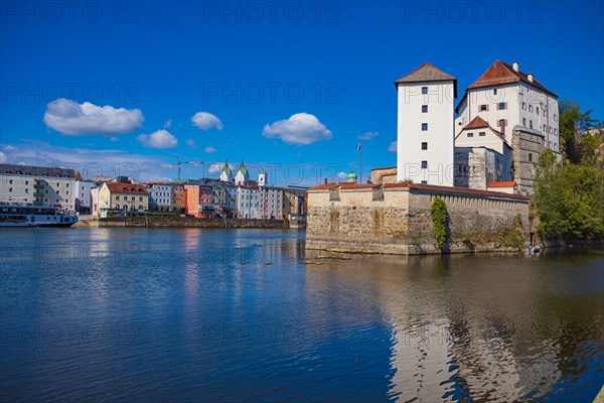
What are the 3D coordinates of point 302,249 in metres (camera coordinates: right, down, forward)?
(0.05, 4.28, 42.41)

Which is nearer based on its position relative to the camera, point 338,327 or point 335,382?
point 335,382

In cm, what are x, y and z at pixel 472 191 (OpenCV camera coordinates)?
(1400, -78, 3891)

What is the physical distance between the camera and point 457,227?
37.7m

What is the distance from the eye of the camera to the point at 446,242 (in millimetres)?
36719

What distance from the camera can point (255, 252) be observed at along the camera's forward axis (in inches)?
1587

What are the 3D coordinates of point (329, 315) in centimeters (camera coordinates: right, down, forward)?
(88, 362, 1501)

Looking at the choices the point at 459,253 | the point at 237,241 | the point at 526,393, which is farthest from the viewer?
the point at 237,241

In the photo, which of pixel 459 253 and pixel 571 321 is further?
pixel 459 253

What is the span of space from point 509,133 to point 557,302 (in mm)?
43839

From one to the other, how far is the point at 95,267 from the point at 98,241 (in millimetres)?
25413

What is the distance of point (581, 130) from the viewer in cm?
7425

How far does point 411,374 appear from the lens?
9.89 meters

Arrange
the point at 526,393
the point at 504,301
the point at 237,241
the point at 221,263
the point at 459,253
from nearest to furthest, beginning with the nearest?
the point at 526,393 → the point at 504,301 → the point at 221,263 → the point at 459,253 → the point at 237,241

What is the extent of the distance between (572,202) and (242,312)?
4251 centimetres

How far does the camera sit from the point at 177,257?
34.9 meters

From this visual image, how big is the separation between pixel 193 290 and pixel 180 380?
35.7 feet

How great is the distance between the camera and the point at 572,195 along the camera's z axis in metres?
48.2

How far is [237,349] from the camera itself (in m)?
11.5

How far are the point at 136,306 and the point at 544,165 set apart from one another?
148 feet

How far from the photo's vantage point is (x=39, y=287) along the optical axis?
65.8 ft

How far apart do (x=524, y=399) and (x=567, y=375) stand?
1.92 m
